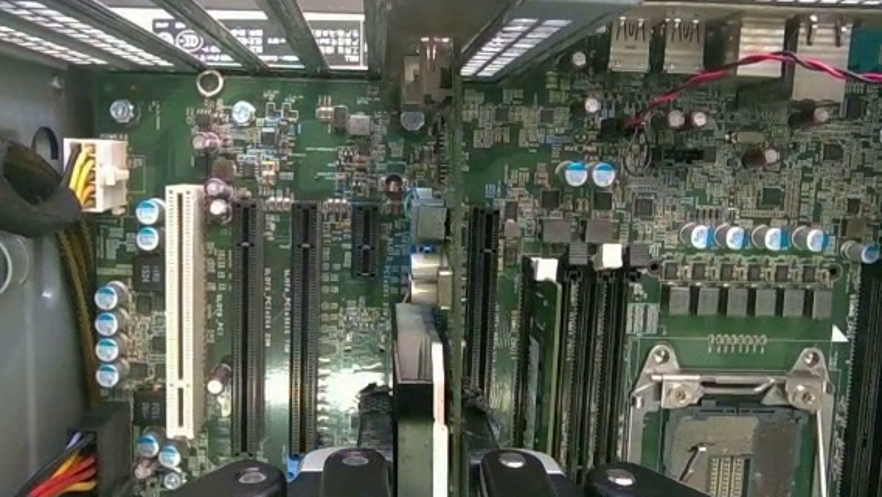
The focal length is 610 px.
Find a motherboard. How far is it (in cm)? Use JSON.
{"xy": [657, 271], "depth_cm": 21.8}
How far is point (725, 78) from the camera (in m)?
0.192
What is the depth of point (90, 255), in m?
0.210
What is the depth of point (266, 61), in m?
0.191
